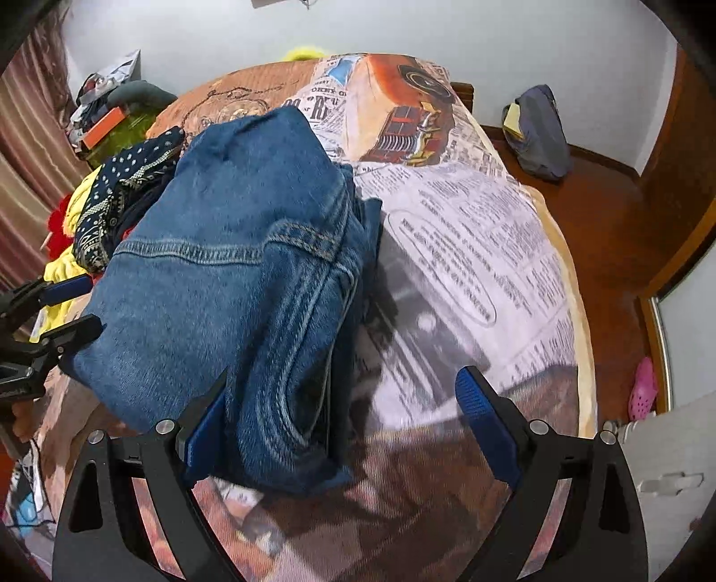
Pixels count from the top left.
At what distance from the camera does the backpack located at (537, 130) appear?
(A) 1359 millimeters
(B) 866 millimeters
B
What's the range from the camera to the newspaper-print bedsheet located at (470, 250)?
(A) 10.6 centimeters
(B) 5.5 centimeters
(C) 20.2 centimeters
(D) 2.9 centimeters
C
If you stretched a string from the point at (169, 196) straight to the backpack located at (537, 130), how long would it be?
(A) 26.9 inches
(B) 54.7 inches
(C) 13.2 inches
B
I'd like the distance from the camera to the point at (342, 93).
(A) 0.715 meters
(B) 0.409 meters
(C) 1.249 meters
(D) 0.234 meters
B
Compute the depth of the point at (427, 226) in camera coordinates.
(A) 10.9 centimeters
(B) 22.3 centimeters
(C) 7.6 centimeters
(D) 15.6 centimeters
B
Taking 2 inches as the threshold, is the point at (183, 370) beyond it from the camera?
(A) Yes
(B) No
A
